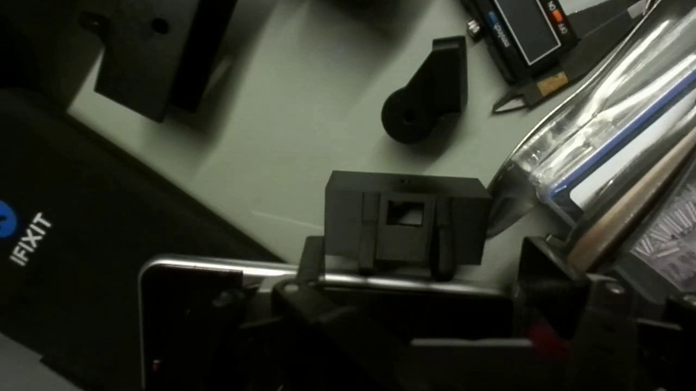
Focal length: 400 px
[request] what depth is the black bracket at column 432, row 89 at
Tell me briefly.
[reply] 16.3 cm from the camera.
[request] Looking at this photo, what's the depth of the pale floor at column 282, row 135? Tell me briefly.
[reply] Roughly 21.1 cm.
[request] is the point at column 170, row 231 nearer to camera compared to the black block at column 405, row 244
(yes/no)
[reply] no
